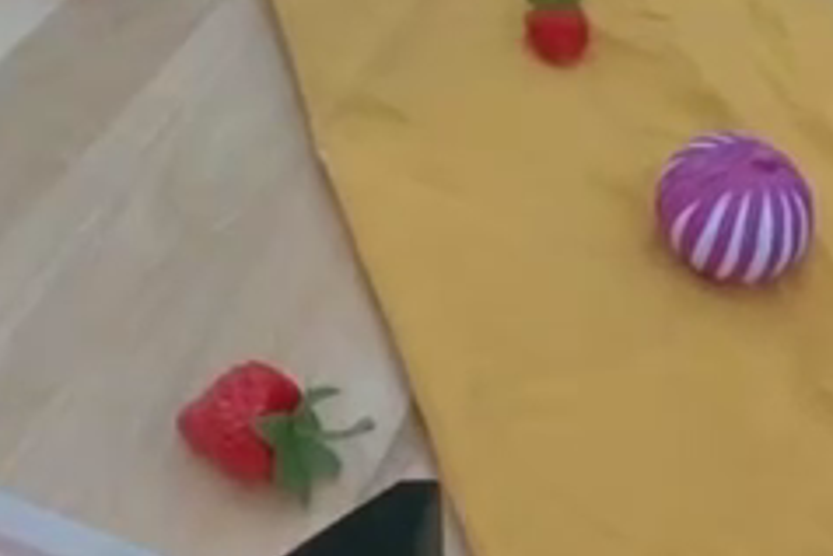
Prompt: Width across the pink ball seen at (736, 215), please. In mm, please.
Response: 54 mm

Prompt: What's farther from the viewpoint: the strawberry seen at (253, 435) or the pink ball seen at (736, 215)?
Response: The pink ball

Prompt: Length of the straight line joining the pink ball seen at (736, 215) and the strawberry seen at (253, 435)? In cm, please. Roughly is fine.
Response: 17 cm

